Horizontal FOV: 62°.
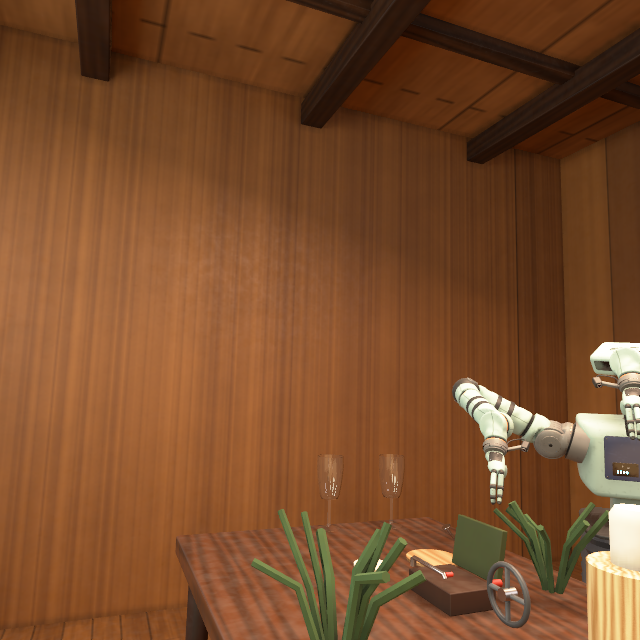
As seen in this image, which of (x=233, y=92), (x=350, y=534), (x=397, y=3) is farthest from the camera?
(x=233, y=92)

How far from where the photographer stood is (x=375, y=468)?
3626mm

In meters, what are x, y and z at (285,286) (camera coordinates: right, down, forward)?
(-0.229, -0.222, 3.523)

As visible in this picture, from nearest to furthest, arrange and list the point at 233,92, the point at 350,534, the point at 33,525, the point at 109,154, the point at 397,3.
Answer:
the point at 350,534 < the point at 397,3 < the point at 33,525 < the point at 109,154 < the point at 233,92

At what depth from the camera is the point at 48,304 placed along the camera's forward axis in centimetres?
298.3

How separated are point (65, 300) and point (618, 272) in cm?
381.7

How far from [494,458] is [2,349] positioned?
2.642 metres

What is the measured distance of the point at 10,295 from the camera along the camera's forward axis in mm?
2918

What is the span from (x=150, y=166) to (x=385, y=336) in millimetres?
1912

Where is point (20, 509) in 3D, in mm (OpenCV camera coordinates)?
(-1597, 1010, 2829)

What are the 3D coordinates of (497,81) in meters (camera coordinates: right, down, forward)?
(1.159, -1.557, 3.463)

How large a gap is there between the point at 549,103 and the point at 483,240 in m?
1.098

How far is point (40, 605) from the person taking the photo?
2816 mm

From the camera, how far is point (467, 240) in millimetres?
4124

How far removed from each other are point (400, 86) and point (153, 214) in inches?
72.18

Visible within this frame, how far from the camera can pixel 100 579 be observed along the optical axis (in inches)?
115.52

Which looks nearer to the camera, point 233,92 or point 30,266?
point 30,266

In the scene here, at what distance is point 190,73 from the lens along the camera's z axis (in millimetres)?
3435

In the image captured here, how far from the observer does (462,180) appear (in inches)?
164.11

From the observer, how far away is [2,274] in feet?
9.562

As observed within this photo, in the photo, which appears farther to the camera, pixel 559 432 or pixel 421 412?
pixel 421 412

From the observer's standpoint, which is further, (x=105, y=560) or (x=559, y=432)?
(x=105, y=560)

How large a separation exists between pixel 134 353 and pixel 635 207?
3.635m
